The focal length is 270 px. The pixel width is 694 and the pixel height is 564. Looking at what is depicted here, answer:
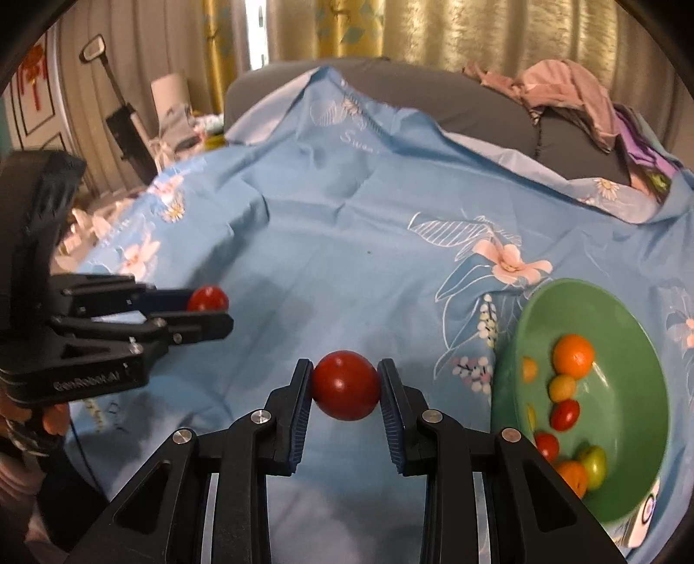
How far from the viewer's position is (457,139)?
0.423 m

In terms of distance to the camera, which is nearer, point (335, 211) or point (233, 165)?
point (335, 211)

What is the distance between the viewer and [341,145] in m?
0.481

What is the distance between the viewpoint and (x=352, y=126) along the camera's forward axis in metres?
0.480

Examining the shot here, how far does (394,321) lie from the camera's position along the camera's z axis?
238 millimetres

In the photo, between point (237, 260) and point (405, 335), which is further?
point (237, 260)

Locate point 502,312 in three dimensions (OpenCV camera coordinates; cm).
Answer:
(14.3, 1.3, 21.4)

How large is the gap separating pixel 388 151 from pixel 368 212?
0.285 m

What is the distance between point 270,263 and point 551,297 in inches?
10.97

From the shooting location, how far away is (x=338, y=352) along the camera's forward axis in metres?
0.117

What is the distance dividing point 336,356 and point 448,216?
0.973 feet

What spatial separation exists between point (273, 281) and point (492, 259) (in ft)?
0.767

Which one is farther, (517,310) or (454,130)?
(454,130)

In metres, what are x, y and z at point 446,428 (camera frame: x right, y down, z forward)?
(0.031, 0.040, 0.071)

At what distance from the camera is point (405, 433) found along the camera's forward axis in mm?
72

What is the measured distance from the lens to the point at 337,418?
0.354ft

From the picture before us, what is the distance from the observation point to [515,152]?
400mm
